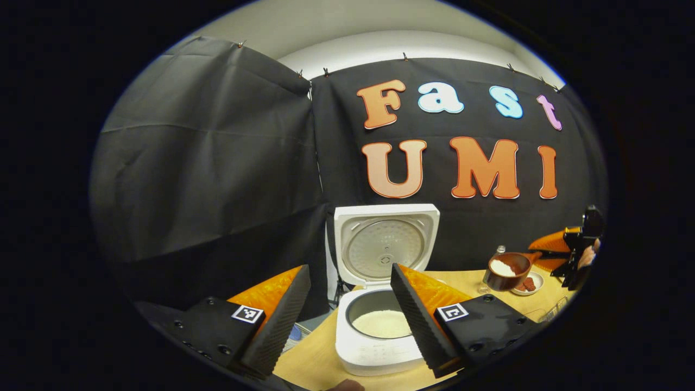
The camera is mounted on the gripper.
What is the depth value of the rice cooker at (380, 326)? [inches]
12.8
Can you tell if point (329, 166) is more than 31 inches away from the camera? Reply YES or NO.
YES
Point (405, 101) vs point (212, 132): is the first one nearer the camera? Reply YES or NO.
NO
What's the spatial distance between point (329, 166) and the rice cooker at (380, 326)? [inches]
36.4
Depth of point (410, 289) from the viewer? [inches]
3.7
